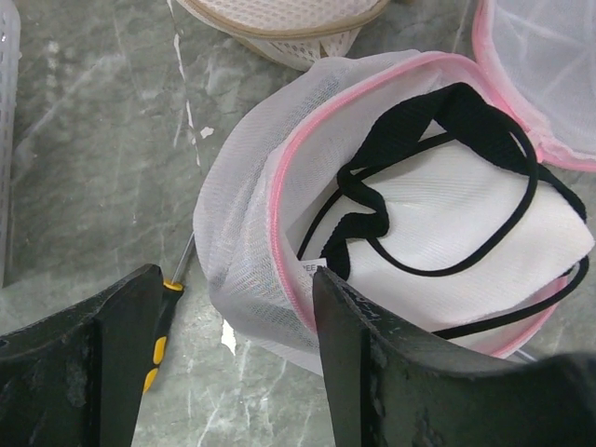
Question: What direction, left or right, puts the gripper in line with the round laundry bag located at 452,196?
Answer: Right.

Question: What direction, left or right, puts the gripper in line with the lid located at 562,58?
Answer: Right.

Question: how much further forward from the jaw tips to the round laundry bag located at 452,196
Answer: 4.4 cm.

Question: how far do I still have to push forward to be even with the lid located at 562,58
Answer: 15.9 cm.

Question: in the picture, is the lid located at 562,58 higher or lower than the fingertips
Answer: Higher.

